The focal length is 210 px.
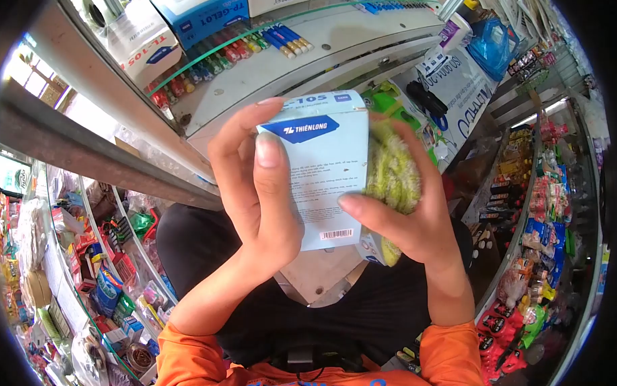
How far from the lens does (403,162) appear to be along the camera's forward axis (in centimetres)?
13.3

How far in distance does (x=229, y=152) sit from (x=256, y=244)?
7.3cm

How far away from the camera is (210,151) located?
0.365 ft

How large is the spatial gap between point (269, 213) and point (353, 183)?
0.202ft

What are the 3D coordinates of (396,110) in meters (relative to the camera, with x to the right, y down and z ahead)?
(0.165, -0.154, 0.339)

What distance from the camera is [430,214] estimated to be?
14.6cm

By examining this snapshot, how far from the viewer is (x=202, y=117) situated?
0.157m

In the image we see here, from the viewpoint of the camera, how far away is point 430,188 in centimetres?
14.5

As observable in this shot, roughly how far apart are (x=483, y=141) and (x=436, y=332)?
1.965 meters

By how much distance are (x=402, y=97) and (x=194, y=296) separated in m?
0.492

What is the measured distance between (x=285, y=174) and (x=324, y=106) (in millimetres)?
47

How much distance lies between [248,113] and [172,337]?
1.009ft

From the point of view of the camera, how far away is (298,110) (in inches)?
4.33

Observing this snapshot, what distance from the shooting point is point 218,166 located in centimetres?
11.7

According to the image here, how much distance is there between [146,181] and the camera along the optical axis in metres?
0.121

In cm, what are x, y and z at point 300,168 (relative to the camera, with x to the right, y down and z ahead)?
(-0.5, -1.6, 13.4)

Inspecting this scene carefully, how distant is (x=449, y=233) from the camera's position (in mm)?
158

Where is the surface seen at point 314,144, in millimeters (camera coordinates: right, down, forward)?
(4, -29, 122)
